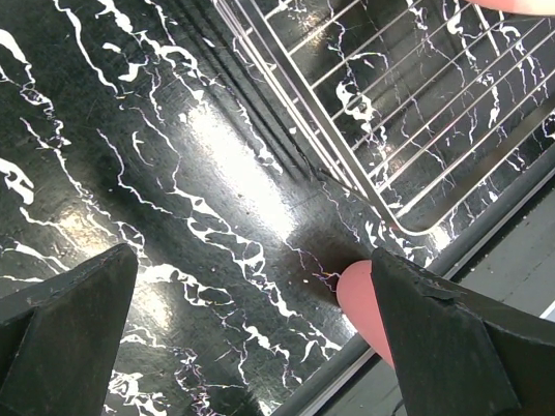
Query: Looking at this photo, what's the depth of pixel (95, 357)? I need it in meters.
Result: About 0.110 meters.
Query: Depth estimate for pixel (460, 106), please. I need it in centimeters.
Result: About 39.3 centimeters.
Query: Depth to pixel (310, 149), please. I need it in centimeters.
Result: About 34.3 centimeters.
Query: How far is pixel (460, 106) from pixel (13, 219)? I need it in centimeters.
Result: About 39.4 centimeters.
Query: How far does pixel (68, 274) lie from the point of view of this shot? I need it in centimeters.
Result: About 10.7 centimeters.
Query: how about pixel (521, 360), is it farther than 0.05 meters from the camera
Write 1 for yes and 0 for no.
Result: 1
